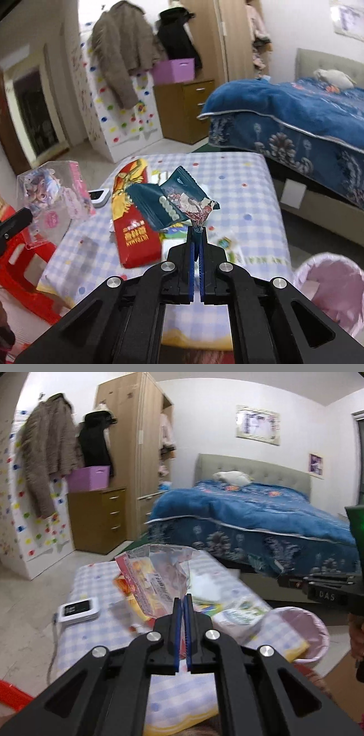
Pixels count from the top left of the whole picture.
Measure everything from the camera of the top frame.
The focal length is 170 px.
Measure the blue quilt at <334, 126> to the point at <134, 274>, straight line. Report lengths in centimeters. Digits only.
59.2

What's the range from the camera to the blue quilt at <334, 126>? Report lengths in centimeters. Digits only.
32.3

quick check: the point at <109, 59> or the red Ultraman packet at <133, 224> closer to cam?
red Ultraman packet at <133, 224>

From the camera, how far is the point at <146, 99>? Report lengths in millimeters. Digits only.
1572

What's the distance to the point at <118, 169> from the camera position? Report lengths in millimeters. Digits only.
538

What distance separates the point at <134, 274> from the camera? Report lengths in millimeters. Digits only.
239

